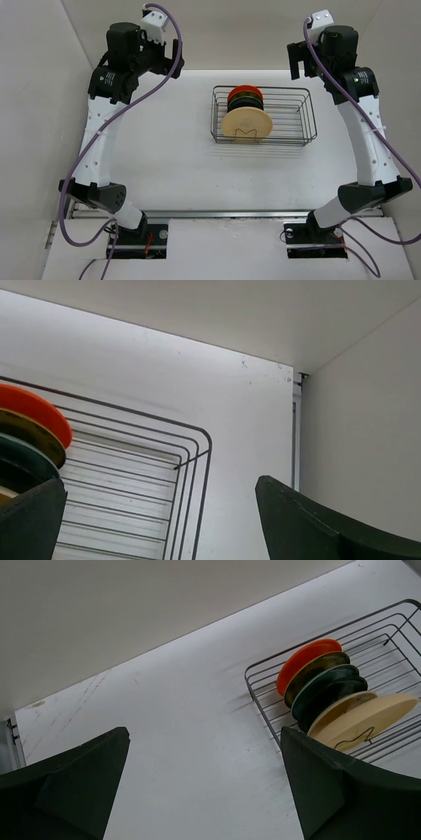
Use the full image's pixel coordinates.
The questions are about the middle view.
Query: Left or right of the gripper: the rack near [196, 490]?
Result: Right
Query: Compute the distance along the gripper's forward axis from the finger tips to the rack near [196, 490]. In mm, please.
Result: 216mm
